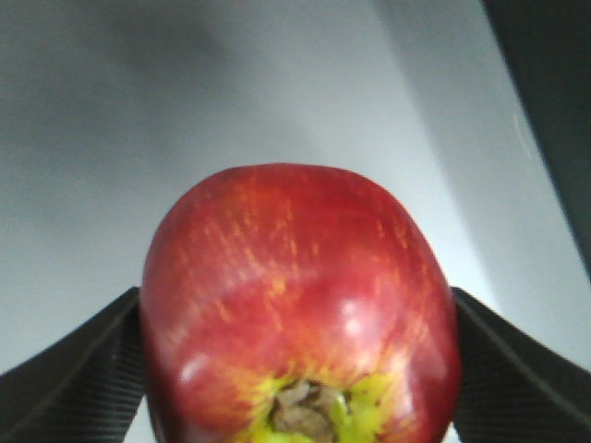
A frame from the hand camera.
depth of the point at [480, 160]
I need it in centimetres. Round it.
23
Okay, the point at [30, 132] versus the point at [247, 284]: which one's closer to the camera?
point at [247, 284]
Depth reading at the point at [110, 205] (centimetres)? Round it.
24
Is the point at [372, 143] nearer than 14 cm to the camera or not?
No.
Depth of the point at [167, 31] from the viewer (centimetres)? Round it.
23
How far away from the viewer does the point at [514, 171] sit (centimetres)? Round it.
23
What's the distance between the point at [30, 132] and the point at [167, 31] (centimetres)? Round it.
9
